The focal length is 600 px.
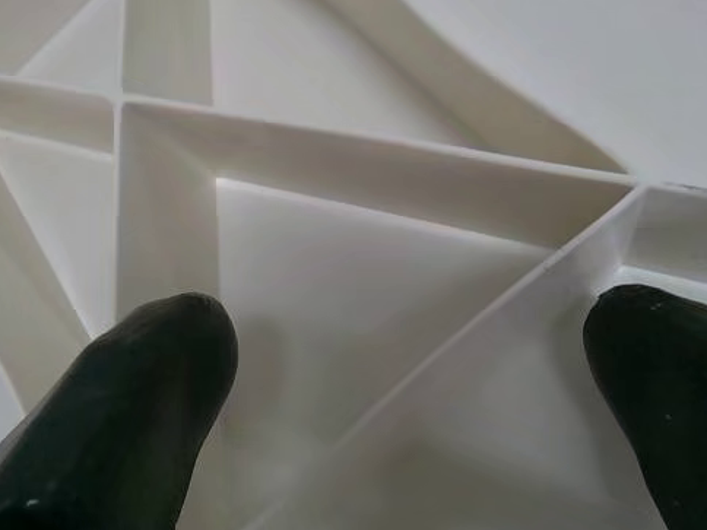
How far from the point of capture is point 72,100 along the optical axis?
147 millimetres

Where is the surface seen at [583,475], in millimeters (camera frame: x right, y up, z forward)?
(39, -36, 98)

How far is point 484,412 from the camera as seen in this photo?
0.341ft

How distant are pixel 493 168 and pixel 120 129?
0.08 metres

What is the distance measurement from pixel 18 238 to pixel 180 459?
0.347ft

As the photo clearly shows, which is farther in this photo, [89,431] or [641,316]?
[641,316]

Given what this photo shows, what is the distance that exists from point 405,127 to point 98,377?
0.07 m

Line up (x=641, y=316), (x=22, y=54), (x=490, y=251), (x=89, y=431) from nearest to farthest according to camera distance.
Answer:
(x=89, y=431)
(x=641, y=316)
(x=490, y=251)
(x=22, y=54)

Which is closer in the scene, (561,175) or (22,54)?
(561,175)

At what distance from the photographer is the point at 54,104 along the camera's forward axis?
0.15 m

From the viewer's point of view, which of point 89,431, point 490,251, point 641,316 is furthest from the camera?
point 490,251

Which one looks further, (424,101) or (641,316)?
(424,101)

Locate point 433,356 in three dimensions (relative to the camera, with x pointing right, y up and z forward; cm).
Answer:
(1.4, -1.7, 10.6)

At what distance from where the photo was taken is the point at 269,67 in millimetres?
136

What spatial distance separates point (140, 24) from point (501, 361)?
107 millimetres

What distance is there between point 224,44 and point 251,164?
0.03 meters

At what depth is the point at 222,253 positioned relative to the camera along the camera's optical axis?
0.13 meters

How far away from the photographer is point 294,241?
130mm

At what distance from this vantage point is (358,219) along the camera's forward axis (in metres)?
0.13

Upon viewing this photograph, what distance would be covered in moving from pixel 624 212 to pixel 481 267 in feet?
0.09

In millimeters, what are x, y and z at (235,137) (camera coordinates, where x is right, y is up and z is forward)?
(-26, 27, 128)

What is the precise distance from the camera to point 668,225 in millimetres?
96

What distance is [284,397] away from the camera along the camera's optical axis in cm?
11.7
